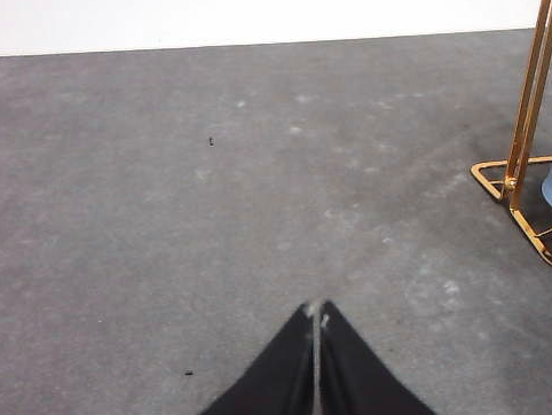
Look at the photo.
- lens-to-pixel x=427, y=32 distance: 693 mm.
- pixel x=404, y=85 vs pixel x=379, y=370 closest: Pixel x=379, y=370.
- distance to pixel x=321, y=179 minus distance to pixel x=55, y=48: -275 mm.
